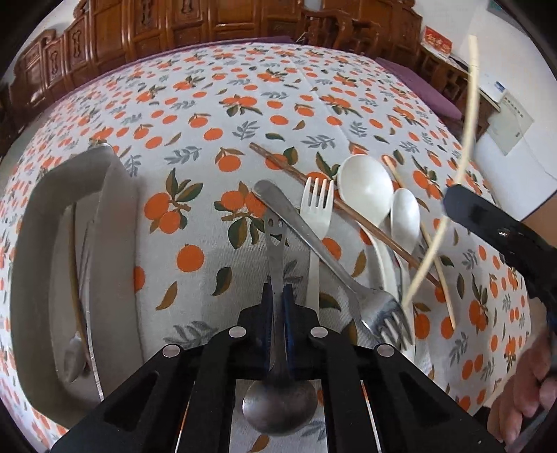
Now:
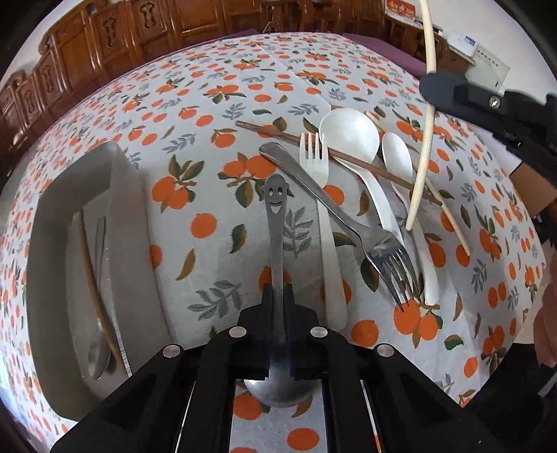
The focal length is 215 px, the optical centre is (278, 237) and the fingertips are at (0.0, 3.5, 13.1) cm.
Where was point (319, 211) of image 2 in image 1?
[310, 268]
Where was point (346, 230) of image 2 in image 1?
[336, 290]
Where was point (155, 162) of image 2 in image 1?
[154, 171]
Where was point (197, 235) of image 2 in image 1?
[182, 267]
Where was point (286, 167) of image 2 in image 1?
[282, 213]
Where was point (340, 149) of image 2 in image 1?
[349, 200]
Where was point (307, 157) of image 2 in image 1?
[310, 204]
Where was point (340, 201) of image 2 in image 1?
[337, 258]
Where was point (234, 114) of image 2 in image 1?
[245, 133]
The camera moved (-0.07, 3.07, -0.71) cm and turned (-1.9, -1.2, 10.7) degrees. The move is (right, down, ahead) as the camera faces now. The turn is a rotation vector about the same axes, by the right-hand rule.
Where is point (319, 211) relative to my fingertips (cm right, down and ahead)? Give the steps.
In image 1: (310, 268)
Lens distortion: small
With the camera's turn undone = (310, 268) rotated by (1.9, 1.2, -10.7) degrees = (319, 254)
Shift in y = 254 - 211 = 43 px
Pixels from centre = 254 - 237 = 17 px
Depth = (focal length * move down - pixels from centre * move ahead) / shift = (215 * 3.07 - 17 * (-0.71)) / 43 = (660.05 - (-12.07)) / 43 = 672.12 / 43 = 15.6 cm
Right of the camera = (x - centre x) * depth / focal length = (319 - 278) * 15.6 / 215 = 3.0 cm
Down from the camera = (y - centre y) * depth / focal length = (211 - 237) * 15.6 / 215 = -1.9 cm
Offset = (right, down, depth) - fingertips = (3.0, -1.9, 15.6) - (0.0, 3.5, 13.1) = (3.0, -5.4, 2.5) cm
Would the fingertips close on that exact spot? no
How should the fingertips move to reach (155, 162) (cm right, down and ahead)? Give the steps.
In image 1: (154, 171)
Lens distortion: too large to triangulate
Estimated depth: about 18.4 cm
Right of the camera: about -12.5 cm
Down from the camera: about -7.6 cm
Offset = (right, down, depth) - fingertips = (-12.5, -7.6, 18.4) - (0.0, 3.5, 13.1) = (-12.5, -11.1, 5.3) cm
Would the fingertips close on that exact spot? no
